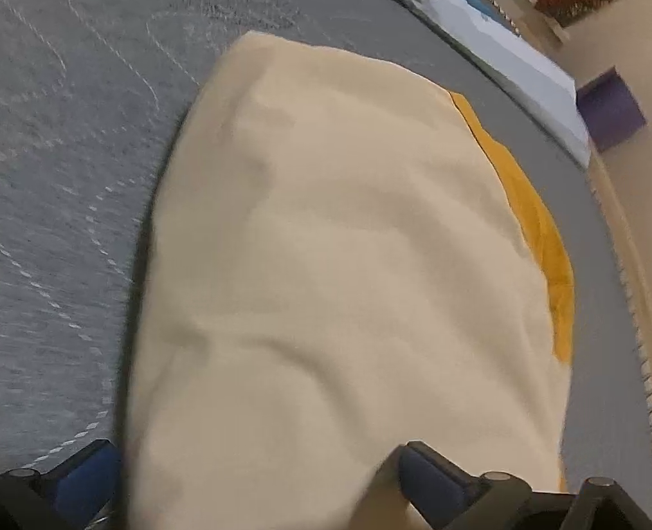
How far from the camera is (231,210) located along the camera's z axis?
0.167m

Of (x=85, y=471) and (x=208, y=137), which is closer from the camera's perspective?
(x=85, y=471)

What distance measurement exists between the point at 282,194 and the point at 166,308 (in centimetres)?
5.9

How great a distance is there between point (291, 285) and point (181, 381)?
0.048 m

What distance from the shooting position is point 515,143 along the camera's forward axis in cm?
64.2

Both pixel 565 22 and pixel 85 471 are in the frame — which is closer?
pixel 85 471

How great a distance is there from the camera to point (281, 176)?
0.574 ft

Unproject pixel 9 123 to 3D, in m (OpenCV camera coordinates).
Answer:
(-0.128, -0.064, 0.158)

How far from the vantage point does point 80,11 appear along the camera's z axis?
0.206 metres

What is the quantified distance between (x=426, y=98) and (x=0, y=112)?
8.13 inches

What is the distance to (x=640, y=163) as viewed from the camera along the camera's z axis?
1.198 m

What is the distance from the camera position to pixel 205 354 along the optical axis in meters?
0.141

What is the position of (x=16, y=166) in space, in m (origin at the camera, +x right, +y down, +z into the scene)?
(-0.119, -0.043, 0.154)

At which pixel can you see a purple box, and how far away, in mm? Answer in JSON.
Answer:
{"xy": [610, 107], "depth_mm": 1174}

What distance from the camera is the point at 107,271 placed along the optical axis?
0.162m

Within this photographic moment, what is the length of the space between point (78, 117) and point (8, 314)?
96 mm

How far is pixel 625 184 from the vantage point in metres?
1.226

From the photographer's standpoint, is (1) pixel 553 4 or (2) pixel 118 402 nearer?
(2) pixel 118 402
